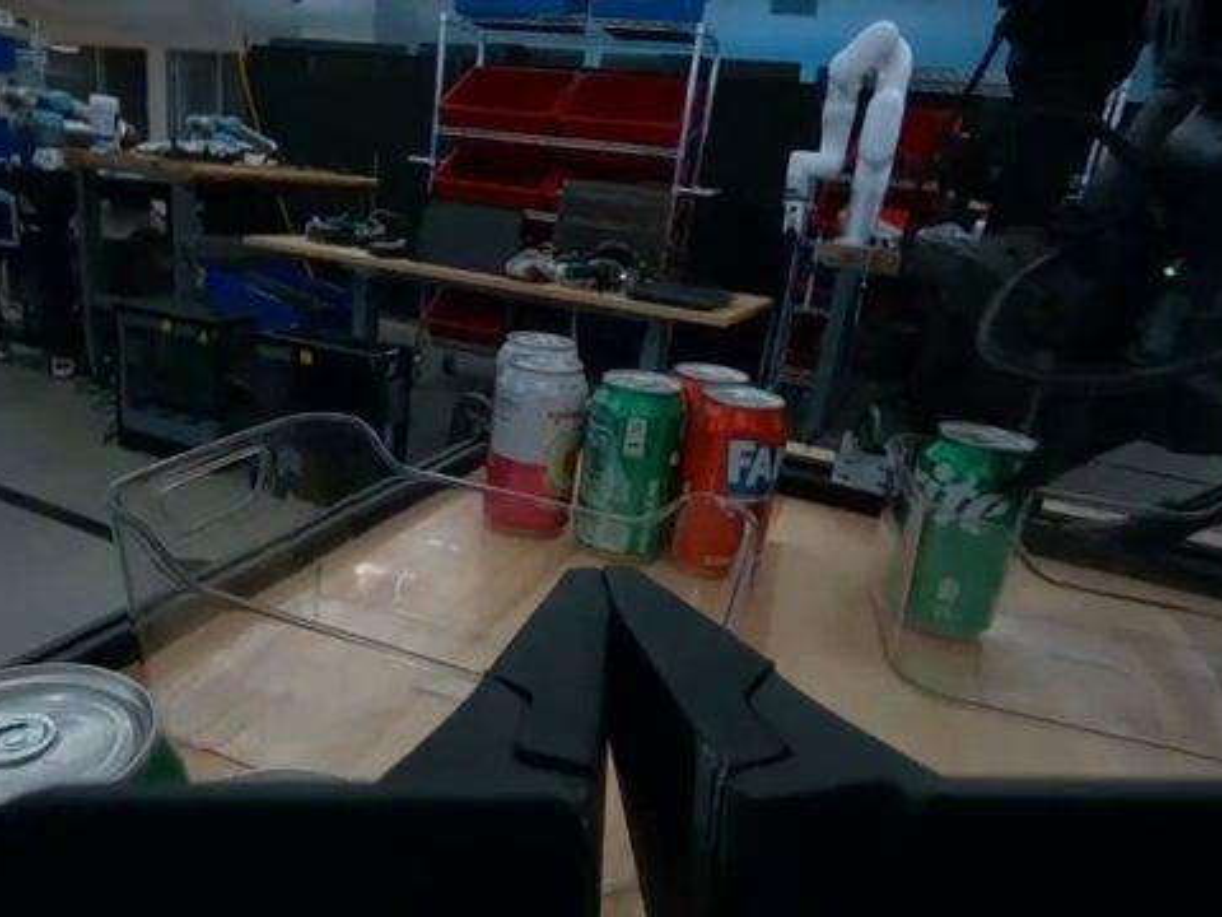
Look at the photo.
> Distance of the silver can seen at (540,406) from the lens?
0.553 m
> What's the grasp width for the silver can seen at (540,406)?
0.060 m
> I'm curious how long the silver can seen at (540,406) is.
0.122 m
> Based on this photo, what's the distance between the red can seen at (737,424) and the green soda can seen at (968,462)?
0.133 m
